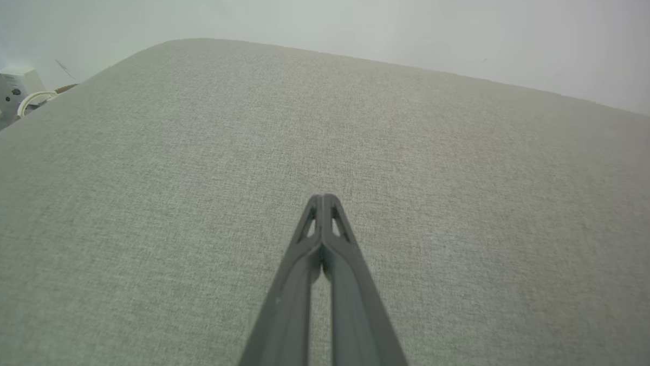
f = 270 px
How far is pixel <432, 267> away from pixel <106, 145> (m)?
0.239 metres
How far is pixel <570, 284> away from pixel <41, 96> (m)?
1.022 metres
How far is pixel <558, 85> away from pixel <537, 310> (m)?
0.629 metres
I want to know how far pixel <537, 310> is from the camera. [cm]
14.1 centimetres
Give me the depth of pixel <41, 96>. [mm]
614 millimetres
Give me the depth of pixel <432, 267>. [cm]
15.0 centimetres
